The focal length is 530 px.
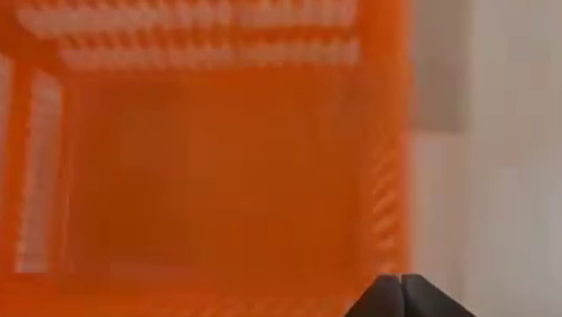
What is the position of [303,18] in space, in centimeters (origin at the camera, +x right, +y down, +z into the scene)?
(0.9, -5.0, 19.6)

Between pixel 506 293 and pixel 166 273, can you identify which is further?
pixel 166 273

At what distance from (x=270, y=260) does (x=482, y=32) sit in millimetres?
124

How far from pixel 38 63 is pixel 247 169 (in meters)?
0.093

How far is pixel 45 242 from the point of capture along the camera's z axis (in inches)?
8.76

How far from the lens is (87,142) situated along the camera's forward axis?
0.751 ft

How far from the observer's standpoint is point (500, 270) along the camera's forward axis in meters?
0.189

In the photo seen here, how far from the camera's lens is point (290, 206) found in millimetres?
208

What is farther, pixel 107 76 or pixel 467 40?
pixel 107 76

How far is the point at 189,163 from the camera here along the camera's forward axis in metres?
0.220

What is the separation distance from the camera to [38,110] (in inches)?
9.16

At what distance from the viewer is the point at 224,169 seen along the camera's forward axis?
21.6 cm

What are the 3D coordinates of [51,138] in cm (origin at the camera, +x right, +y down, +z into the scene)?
(-9.2, -0.7, 23.1)

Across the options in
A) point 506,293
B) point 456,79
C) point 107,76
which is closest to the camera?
point 506,293

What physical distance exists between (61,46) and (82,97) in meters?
0.022

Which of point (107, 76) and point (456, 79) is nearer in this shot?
point (456, 79)

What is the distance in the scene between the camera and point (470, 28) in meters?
0.212

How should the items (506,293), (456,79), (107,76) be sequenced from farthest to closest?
1. (107,76)
2. (456,79)
3. (506,293)

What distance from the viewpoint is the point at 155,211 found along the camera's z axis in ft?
0.714

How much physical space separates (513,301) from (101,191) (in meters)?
0.167

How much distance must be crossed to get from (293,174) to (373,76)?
5.0 centimetres

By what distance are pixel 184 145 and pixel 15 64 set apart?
7.3cm

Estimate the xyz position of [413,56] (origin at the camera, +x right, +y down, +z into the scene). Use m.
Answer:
(0.054, -0.041, 0.214)
